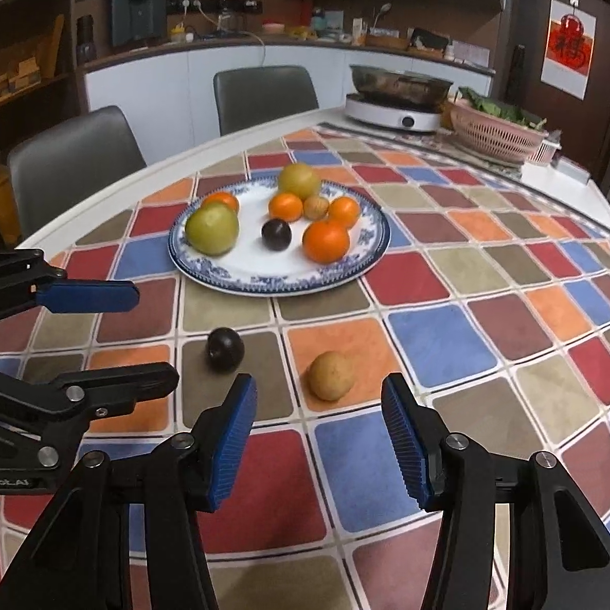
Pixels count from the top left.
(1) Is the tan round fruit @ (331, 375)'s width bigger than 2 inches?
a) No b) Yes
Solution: a
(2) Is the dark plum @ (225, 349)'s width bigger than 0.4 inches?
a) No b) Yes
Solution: b
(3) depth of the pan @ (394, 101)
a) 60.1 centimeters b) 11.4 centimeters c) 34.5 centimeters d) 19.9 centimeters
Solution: a
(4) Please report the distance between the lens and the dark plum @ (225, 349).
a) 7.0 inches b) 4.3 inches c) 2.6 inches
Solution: a
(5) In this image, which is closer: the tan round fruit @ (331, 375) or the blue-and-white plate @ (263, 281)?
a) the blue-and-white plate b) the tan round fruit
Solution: b
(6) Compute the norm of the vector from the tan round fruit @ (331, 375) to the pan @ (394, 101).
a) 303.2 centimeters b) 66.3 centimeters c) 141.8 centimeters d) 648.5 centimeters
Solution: b
